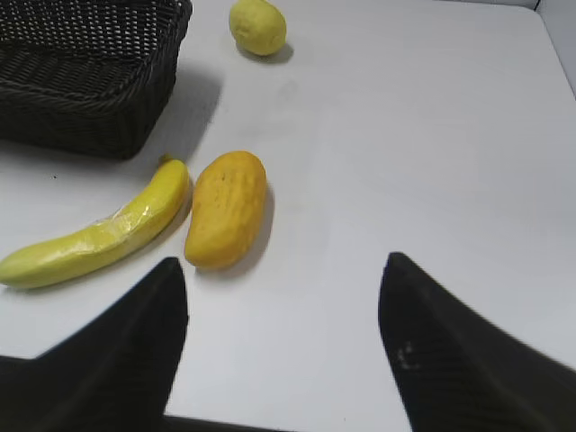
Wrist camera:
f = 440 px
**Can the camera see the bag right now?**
no

**Would the white tabletop seen at (405, 134) be more than 30 centimeters from the camera in this shot?**
yes

**So how far away from us is the plump smooth orange-yellow fruit in this picture?**
35.2 centimeters

**What is the distance between the camera and the surface at (292, 326)?**
35.2 centimeters

**Locate the dark woven wicker basket and estimate the distance from the camera (cm).**
(86, 77), 51.0 centimeters

**please estimate depth for the surface at (73, 149)**
43.9 centimeters

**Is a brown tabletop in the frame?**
no

